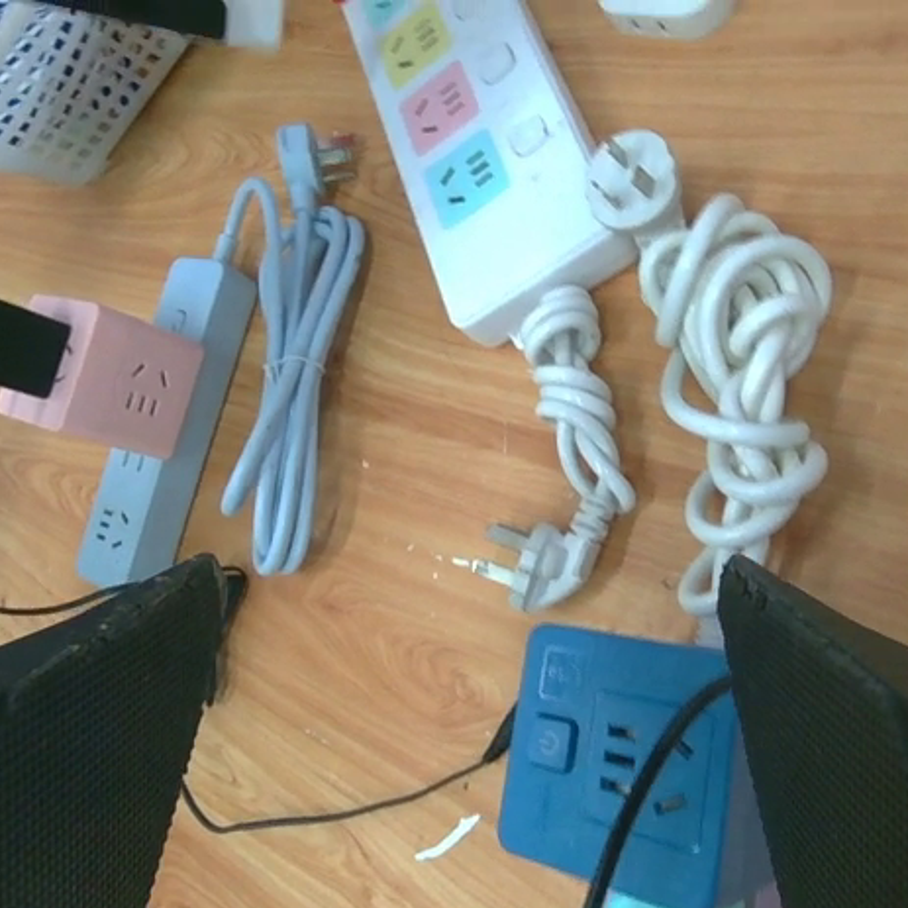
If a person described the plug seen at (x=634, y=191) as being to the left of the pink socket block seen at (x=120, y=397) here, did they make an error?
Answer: Yes.
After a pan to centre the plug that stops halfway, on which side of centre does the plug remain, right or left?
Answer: Right.
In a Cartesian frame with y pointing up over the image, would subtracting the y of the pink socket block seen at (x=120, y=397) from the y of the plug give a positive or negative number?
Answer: Positive.
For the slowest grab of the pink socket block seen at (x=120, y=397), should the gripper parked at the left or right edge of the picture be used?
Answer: Right.
